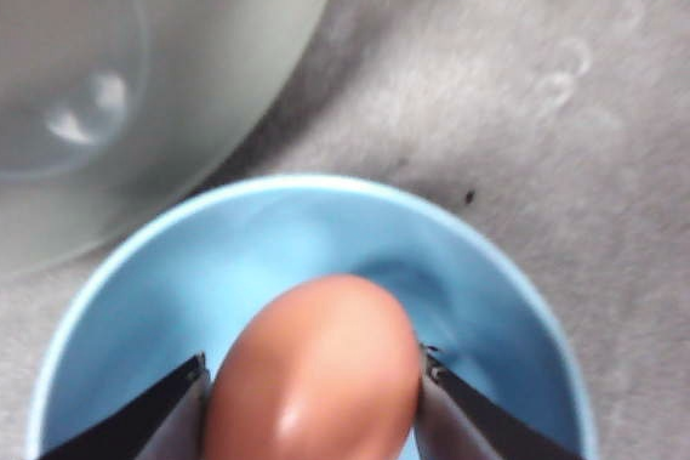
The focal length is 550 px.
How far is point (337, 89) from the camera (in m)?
0.182
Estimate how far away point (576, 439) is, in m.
0.113
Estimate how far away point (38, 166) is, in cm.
16.1
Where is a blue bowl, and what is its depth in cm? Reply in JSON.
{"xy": [182, 287], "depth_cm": 14.1}
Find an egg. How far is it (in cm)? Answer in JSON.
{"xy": [314, 401], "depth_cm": 10.4}
